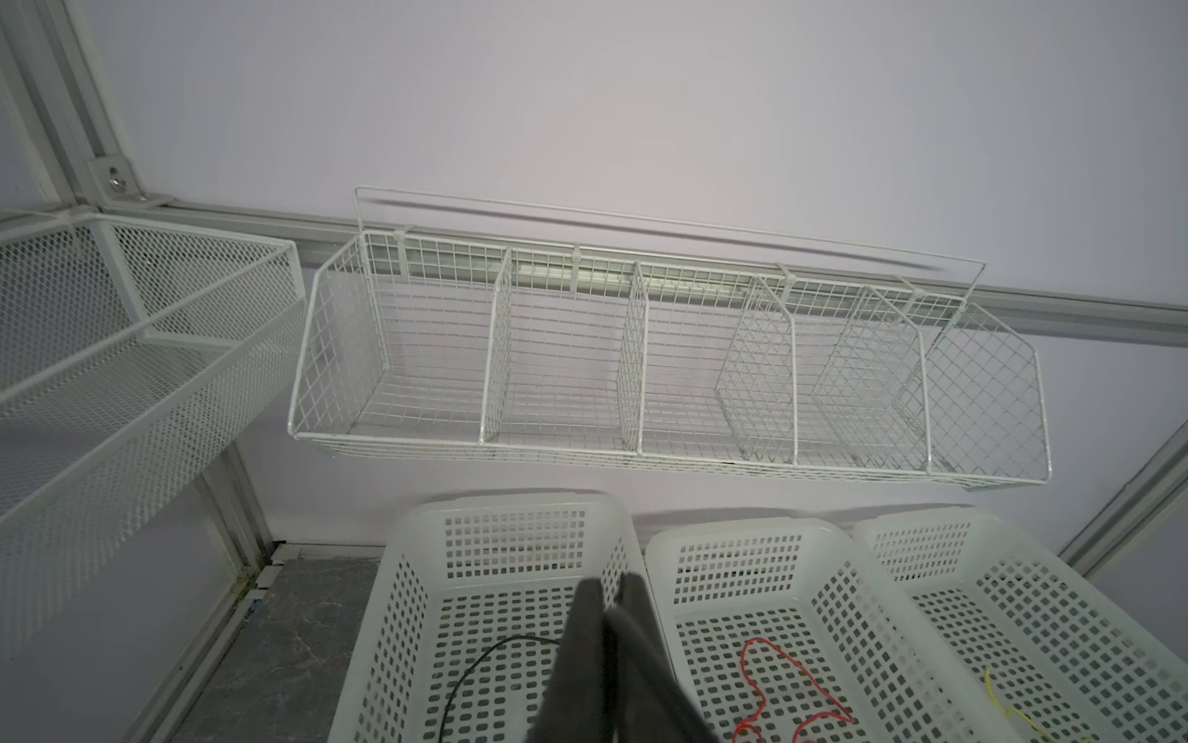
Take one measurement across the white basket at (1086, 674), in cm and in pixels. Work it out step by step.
Actual size ≈ 14.9 cm
Edges: (991, 669), (1073, 571)
Size in pixels = √((1073 - 991)² + (669 - 571)²) = 128 px
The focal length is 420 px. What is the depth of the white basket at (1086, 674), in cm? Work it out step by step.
Depth = focal length · actual size / size in pixels = 420 · 14.9 / 128 = 48.9 cm
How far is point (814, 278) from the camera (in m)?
0.374
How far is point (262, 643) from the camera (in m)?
0.439
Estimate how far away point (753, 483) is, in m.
0.549
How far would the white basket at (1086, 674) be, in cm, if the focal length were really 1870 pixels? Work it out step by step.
Depth = focal length · actual size / size in pixels = 1870 · 14.9 / 128 = 217.7 cm
